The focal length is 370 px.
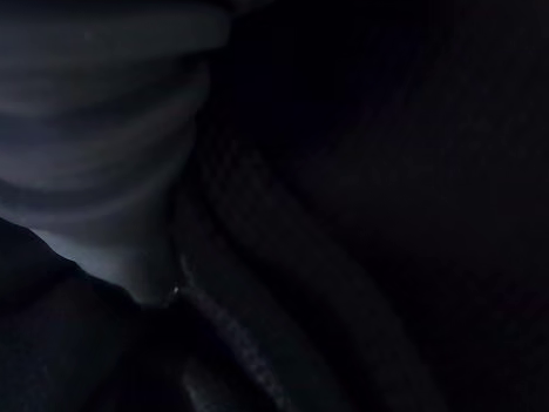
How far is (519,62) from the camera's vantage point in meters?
0.089

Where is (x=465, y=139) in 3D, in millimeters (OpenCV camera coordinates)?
(41, -14, 86)

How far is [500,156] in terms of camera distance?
0.287ft

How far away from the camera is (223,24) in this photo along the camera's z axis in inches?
2.37

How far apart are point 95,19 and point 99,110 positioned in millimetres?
12

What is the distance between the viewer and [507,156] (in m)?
0.088

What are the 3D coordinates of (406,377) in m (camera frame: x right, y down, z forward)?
(0.025, 0.033, 0.070)

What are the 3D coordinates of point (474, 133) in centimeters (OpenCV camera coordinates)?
(4.4, -1.5, 8.7)

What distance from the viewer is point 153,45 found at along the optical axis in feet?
0.179

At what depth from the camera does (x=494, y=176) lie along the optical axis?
3.43 inches

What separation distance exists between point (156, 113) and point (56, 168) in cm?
1.8

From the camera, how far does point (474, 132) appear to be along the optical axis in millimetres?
87

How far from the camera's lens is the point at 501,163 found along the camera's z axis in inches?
3.44

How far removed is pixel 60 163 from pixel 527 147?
3.75 inches

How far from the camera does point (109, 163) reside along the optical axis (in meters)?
0.061

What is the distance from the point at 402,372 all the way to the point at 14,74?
0.079 metres
